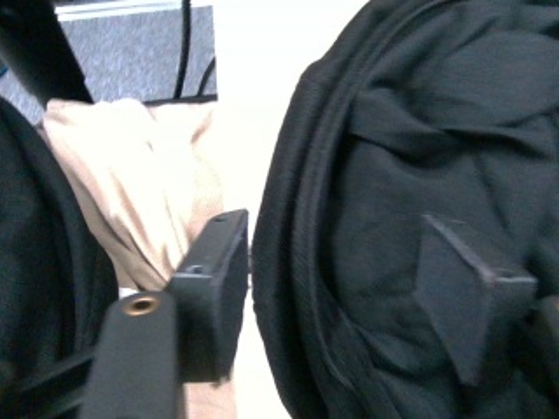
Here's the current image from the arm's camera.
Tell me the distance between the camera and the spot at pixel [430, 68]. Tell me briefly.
It's roughly 13.4cm from the lens.
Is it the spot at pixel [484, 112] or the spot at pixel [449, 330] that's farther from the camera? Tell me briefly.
The spot at pixel [484, 112] is the more distant one.
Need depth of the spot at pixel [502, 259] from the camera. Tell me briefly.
It's about 7.1cm away.
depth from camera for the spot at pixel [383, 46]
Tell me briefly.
13.8cm or so.
